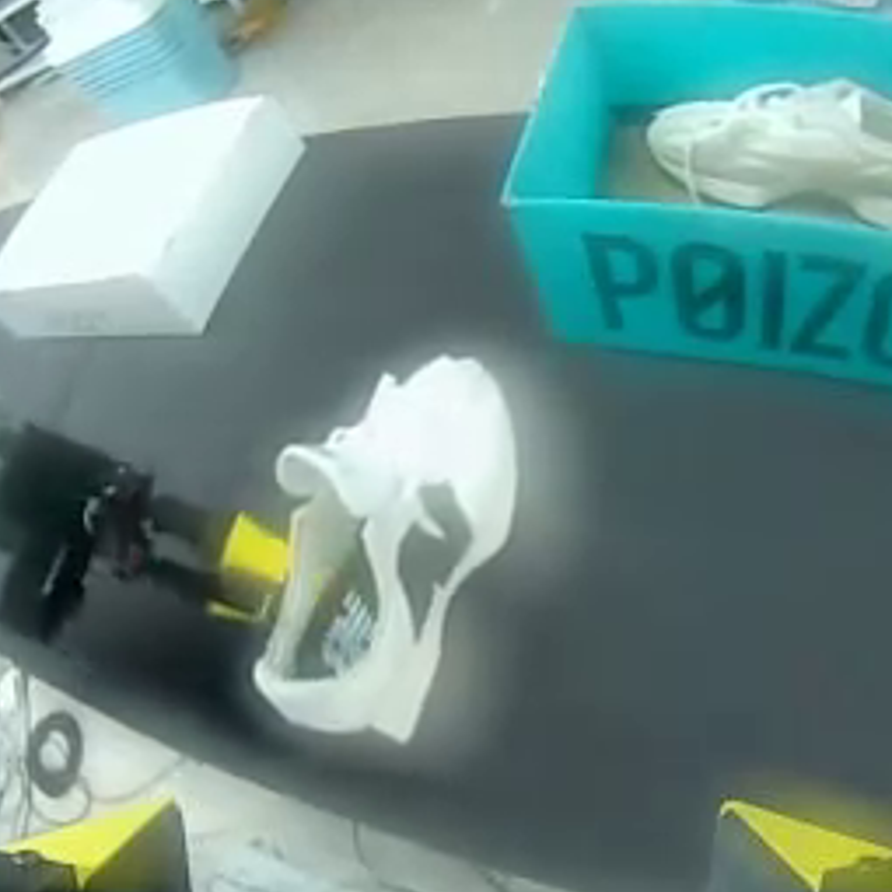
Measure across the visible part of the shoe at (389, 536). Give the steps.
Real size ≈ 24.7 cm
Edges: (368, 729), (408, 378)
Apparent size = √((408 - 368)² + (729 - 378)²) = 353 px
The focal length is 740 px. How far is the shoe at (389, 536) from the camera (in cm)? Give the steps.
Distance = focal length · real size / apparent size = 740 · 24.7 / 353 = 51.8 cm
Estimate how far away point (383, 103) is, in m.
2.052
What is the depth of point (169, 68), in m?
2.157
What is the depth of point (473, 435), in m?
0.514
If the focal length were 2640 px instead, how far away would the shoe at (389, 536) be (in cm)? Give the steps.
Distance = focal length · real size / apparent size = 2640 · 24.7 / 353 = 184.7 cm
